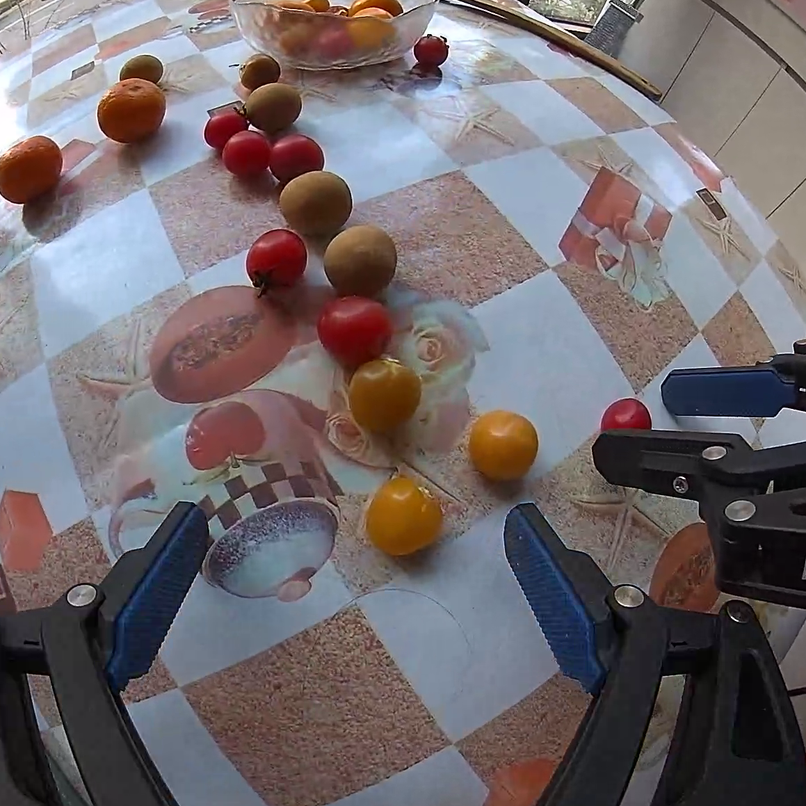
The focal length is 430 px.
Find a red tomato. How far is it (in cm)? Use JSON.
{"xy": [430, 49], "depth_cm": 19.8}
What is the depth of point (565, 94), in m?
0.218
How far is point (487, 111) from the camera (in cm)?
19.8
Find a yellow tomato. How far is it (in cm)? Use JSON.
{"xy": [403, 517], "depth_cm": 11.2}
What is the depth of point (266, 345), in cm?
14.3
